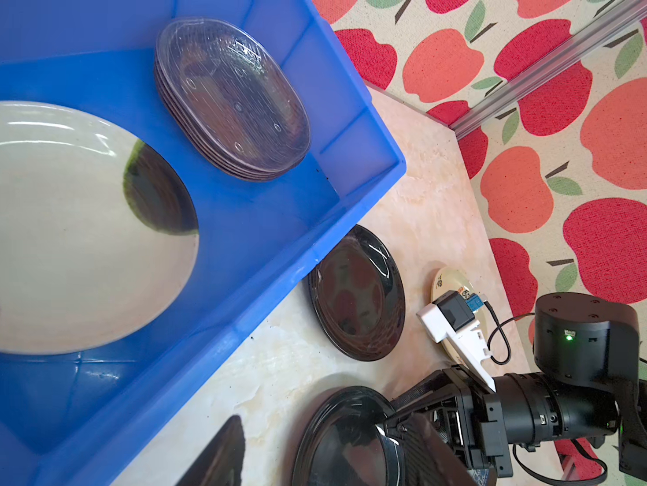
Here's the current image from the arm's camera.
Q1. Should a rope on the dark blotch be pulled rightwards to centre it in the frame?
A1. Yes.

Q2. Would cropping away the right half of this picture keep the dark blotch in view?
A2. Yes.

